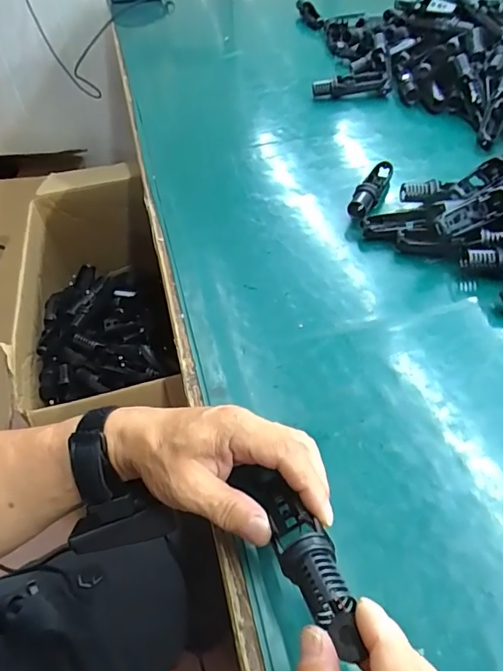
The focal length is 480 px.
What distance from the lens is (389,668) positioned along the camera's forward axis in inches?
7.70

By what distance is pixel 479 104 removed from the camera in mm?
754

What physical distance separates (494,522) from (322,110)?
70.1 cm

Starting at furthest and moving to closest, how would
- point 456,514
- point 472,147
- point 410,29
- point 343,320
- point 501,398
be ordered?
point 410,29 > point 472,147 > point 343,320 > point 501,398 > point 456,514

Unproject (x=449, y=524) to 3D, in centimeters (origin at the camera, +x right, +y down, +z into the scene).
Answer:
(13.9, 13.3, 33.5)

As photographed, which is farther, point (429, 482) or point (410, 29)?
point (410, 29)

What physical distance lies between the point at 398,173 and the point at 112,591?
2.008ft

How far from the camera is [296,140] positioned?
71.1 cm

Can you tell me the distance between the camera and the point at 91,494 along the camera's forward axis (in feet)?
1.08

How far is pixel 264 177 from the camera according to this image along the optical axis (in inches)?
25.39

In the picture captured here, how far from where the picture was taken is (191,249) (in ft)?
1.88

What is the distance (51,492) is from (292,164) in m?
0.52

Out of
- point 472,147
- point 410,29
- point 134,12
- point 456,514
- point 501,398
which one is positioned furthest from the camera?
point 134,12

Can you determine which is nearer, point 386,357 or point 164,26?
point 386,357

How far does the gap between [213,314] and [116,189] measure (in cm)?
56.3

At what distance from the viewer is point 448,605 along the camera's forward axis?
302 millimetres

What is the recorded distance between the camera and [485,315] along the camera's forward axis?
1.534 feet

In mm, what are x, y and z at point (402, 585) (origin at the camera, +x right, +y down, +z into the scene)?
(99, 164, 312)

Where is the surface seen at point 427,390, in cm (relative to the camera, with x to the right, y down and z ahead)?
(15.1, 4.7, 41.0)

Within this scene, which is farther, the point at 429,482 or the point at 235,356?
the point at 235,356

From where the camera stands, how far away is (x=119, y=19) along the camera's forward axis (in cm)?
119.2

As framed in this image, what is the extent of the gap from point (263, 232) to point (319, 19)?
2.589 feet

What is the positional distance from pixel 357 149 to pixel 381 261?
239 mm
